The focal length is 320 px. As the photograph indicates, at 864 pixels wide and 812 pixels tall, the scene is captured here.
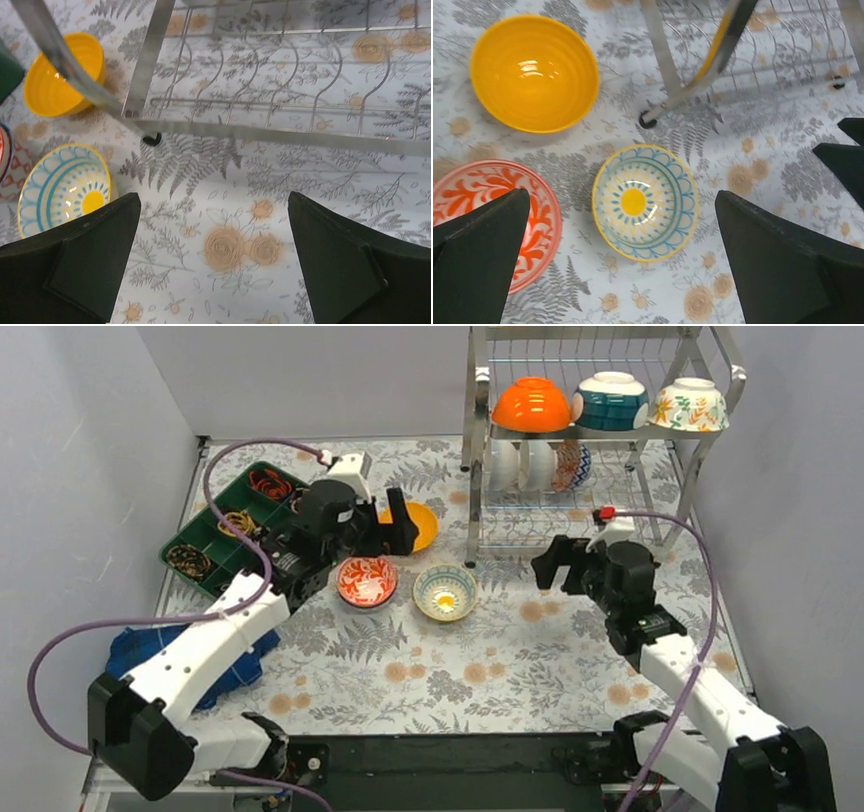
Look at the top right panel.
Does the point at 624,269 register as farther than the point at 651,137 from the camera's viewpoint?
No

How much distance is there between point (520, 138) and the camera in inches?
13.54

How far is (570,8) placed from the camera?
0.392 metres

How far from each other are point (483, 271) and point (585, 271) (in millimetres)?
267

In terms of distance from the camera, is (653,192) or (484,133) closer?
(484,133)

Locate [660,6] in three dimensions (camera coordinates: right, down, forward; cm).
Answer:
(1.6, -21.9, 44.9)

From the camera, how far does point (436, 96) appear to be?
315 millimetres

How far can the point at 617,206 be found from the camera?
369mm

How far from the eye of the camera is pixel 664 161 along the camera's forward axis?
363 millimetres

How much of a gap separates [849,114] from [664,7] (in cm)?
37.6

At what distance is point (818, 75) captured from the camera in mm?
563

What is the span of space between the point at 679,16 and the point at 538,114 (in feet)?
0.841

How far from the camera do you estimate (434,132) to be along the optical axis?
309 millimetres

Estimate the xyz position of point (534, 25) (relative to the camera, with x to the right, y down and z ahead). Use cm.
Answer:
(-12.0, -14.3, 32.6)

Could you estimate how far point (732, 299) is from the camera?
42.4 centimetres

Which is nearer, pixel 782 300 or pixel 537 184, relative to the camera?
pixel 782 300

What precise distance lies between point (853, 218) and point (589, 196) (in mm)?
439

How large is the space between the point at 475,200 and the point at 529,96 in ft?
0.411

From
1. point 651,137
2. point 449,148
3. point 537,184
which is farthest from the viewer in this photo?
point 651,137

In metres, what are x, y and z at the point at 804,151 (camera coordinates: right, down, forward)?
(0.245, -0.016, 0.520)

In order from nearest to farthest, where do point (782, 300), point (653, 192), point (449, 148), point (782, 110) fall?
1. point (782, 300)
2. point (449, 148)
3. point (653, 192)
4. point (782, 110)

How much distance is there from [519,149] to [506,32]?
0.400 ft

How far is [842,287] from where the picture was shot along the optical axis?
67 millimetres
